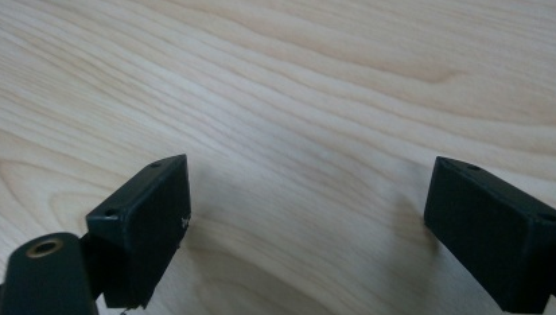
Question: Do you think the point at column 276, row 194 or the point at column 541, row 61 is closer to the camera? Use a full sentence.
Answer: Comparing the point at column 276, row 194 and the point at column 541, row 61, the smaller distance from the camera belongs to the point at column 276, row 194.

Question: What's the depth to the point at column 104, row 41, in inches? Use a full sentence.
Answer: Along the camera's viewing axis, the point at column 104, row 41 is 5.9 inches out.

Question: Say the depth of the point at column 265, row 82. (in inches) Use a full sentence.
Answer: The range from the camera to the point at column 265, row 82 is 5.4 inches.

